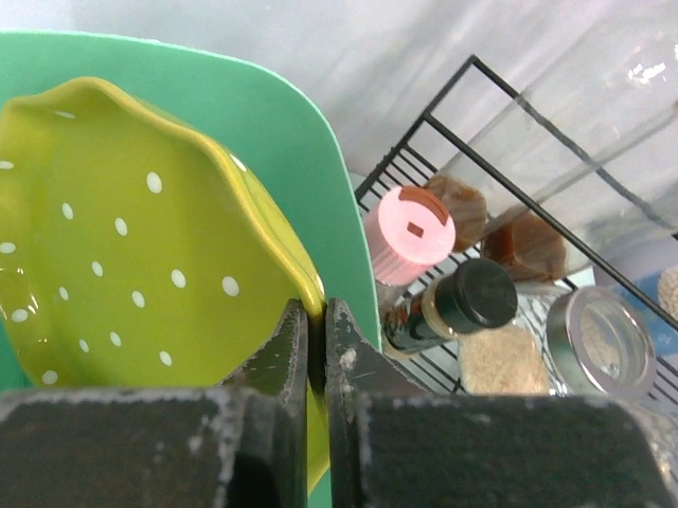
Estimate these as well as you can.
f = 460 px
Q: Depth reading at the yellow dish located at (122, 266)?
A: 7.8 in
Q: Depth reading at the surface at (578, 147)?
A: 10.7 in
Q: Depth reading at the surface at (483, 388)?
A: 12.9 in
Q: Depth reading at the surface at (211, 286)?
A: 6.8 in
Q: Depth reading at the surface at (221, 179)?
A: 5.8 in
